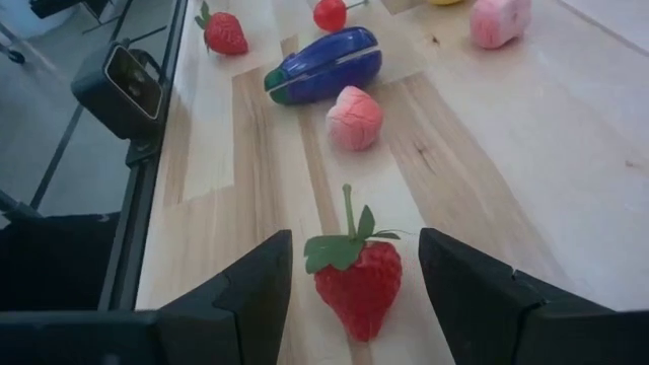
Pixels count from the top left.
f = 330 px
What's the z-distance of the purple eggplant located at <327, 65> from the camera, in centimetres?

18.8 centimetres

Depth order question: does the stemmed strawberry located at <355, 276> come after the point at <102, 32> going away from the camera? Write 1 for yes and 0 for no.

0

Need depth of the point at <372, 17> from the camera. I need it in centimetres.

25.0 centimetres

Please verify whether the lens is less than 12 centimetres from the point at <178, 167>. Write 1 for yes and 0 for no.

0

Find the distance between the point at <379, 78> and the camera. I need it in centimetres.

20.5 centimetres

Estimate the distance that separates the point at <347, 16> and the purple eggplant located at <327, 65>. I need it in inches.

3.9 inches

